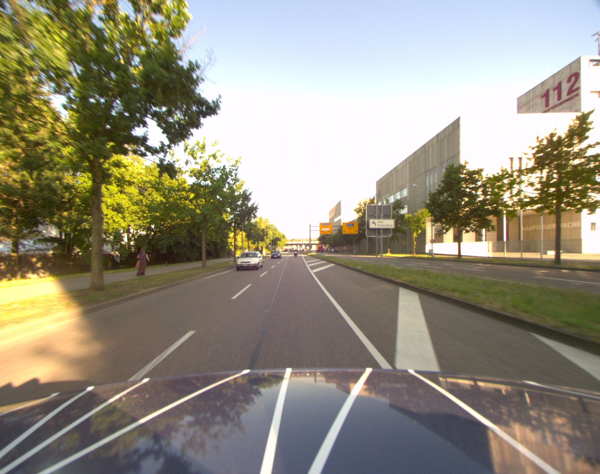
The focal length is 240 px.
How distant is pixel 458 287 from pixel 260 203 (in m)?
21.4

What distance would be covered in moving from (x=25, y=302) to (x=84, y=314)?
3518 mm

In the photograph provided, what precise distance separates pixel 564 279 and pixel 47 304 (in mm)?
21247

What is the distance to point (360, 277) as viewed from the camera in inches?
501

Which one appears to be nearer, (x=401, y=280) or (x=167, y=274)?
(x=401, y=280)

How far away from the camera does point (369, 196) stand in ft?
191

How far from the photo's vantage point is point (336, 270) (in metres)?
16.5

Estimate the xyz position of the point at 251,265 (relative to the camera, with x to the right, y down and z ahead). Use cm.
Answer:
(-359, 208, 1708)

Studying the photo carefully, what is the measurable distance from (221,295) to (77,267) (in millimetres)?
20109

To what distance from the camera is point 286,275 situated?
14.4m

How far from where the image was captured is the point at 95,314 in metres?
5.73

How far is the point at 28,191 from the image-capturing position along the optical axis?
12327mm

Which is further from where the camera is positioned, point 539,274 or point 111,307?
point 539,274

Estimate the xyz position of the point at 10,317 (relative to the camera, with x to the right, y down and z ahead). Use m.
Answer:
(-7.21, 1.98, 5.46)

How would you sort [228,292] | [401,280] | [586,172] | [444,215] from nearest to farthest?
[228,292]
[401,280]
[586,172]
[444,215]

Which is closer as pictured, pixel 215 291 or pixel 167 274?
pixel 215 291

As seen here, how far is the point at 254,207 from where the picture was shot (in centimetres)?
2605

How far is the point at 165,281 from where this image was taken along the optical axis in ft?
37.4

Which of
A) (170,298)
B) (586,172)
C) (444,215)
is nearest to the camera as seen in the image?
(170,298)

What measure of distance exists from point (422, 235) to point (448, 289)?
150 feet

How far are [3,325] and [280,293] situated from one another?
6957 millimetres

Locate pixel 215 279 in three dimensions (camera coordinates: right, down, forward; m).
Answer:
(-4.77, 2.39, 12.95)

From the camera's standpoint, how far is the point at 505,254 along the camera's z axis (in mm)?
31420
